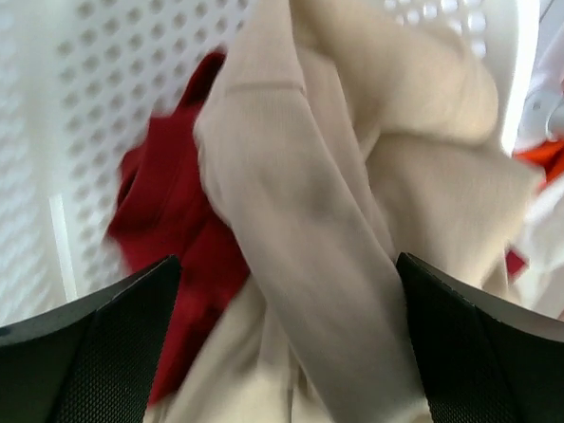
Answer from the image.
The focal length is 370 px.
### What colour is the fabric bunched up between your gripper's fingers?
Beige

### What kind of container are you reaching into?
A white perforated basket

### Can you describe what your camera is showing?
Two dark gripper fingers are around a bunched-up beige cloth, with dark red fabric beside it, in a white basket full of small holes.

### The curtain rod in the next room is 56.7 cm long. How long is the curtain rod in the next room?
56.7 cm

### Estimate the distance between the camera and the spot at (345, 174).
13 centimetres

